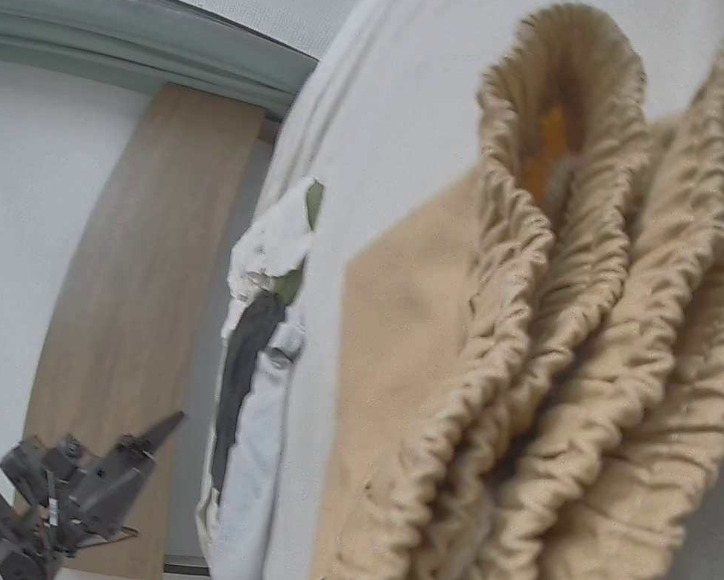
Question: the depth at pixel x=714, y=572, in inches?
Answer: Roughly 2.2 in.

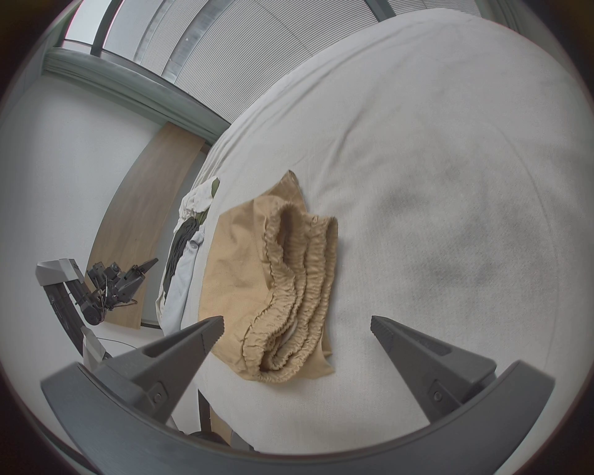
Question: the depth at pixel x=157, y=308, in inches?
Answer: Roughly 24.4 in.

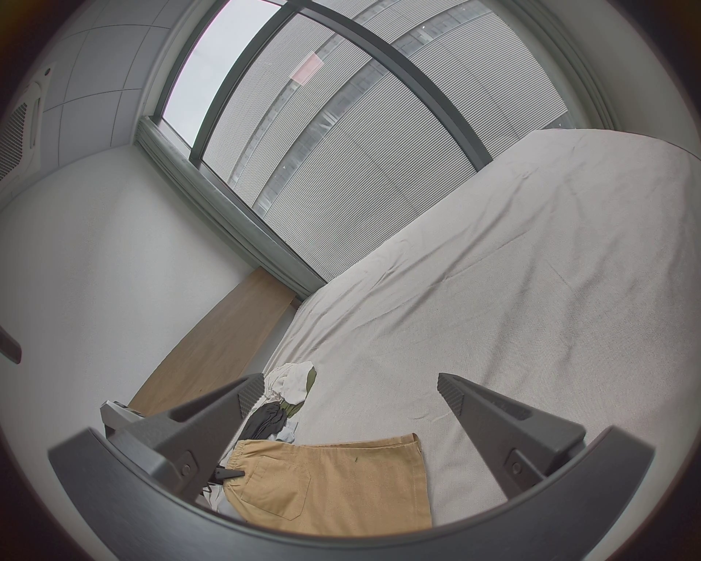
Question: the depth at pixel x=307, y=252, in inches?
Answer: Roughly 57.1 in.

